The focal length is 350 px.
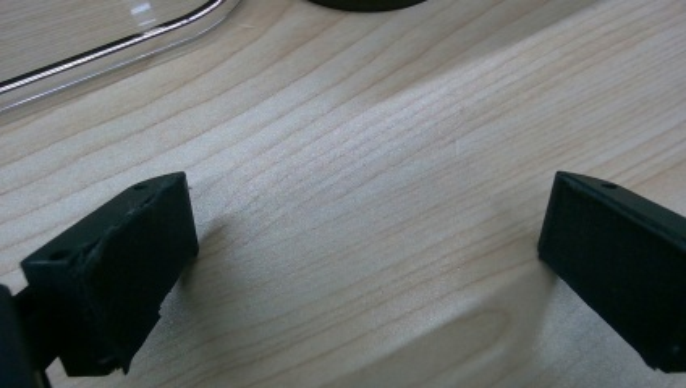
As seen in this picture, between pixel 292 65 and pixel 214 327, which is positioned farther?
pixel 292 65

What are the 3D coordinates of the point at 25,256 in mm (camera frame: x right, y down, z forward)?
(-87, 17, 95)

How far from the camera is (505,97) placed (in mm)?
116

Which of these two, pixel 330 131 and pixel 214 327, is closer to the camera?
pixel 214 327

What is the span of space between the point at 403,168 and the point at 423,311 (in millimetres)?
41

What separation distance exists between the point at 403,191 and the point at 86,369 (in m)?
0.08

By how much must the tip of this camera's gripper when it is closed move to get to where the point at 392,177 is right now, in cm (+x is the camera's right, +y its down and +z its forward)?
(0.5, -0.7, -0.6)

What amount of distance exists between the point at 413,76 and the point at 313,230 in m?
0.06

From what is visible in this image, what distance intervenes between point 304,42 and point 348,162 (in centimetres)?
4.9

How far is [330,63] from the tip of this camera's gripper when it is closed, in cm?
4.9

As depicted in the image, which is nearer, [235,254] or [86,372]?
[86,372]

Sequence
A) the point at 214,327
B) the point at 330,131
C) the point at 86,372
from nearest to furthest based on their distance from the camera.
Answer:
the point at 86,372 < the point at 214,327 < the point at 330,131

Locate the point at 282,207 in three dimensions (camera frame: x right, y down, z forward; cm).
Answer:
(-1.8, 0.4, 10.2)

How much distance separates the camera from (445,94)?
11.6 cm

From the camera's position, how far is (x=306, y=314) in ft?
0.30

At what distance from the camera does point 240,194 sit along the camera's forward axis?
10.3 centimetres

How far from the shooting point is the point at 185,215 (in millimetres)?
81

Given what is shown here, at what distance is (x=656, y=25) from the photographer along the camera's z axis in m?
0.13

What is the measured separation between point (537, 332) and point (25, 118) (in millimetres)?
163

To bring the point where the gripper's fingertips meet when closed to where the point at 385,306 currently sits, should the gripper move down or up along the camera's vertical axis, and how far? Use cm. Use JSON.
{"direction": "down", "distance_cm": 2.8}

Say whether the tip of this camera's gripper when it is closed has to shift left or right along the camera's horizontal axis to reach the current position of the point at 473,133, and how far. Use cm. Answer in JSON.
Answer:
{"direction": "right", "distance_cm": 3.1}

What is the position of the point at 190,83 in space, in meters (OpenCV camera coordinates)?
(-0.051, -0.037, 0.116)

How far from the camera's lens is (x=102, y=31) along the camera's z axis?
124 mm

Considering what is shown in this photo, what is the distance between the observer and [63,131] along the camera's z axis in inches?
4.28

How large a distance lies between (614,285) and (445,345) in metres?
0.04

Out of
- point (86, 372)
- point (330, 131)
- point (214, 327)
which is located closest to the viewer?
point (86, 372)

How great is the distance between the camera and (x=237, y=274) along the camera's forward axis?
3.73 inches
